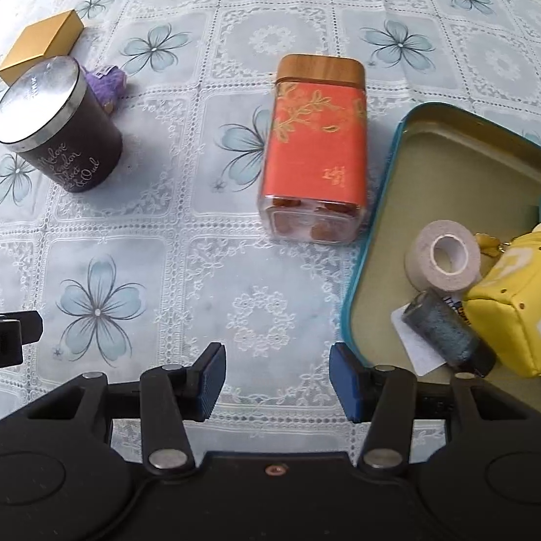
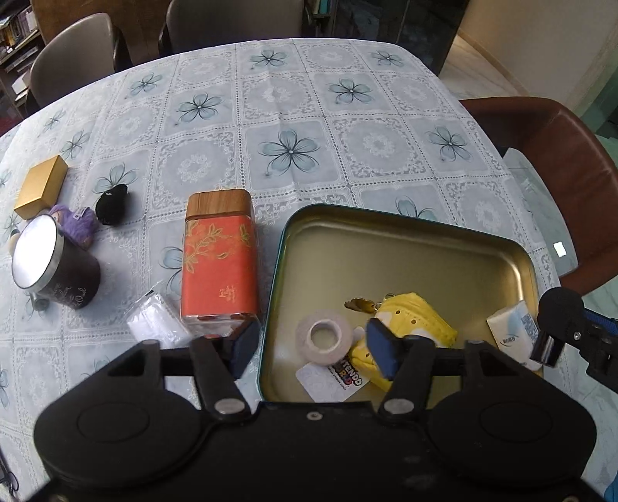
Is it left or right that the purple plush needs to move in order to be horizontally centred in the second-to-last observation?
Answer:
right
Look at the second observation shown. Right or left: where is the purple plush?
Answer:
left
